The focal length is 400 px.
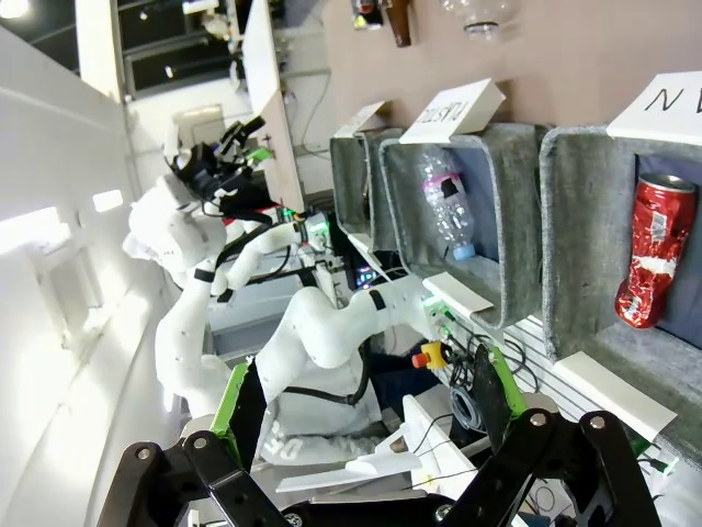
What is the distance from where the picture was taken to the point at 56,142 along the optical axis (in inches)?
105.71

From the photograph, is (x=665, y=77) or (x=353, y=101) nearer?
(x=665, y=77)

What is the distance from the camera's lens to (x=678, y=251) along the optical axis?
25.0 centimetres

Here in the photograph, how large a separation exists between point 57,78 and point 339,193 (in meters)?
3.723

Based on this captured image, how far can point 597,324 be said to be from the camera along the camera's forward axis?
36.1 cm

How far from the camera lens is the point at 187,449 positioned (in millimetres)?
94

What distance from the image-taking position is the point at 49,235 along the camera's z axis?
2.320 meters

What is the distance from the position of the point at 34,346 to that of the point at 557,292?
256.7 centimetres

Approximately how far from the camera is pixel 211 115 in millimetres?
5130

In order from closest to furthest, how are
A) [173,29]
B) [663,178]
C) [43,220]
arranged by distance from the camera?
[663,178]
[43,220]
[173,29]

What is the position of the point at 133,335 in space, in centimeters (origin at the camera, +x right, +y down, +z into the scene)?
(-211.5, 62.4, 345.4)

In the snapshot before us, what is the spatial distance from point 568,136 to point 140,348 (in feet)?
13.278

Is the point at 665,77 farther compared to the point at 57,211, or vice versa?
the point at 57,211

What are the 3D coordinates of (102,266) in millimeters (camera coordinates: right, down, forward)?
(-2292, -43, 3197)

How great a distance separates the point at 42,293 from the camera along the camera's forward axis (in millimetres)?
2053

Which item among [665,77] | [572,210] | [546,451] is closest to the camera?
[546,451]

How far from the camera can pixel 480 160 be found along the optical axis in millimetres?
516

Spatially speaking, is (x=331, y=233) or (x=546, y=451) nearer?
(x=546, y=451)

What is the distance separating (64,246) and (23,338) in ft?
3.400

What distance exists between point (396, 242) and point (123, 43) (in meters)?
5.789

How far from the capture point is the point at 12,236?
71.91 inches

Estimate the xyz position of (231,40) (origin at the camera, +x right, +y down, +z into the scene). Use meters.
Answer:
(-1.437, -2.775, 4.114)

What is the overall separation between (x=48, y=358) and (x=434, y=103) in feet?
8.357
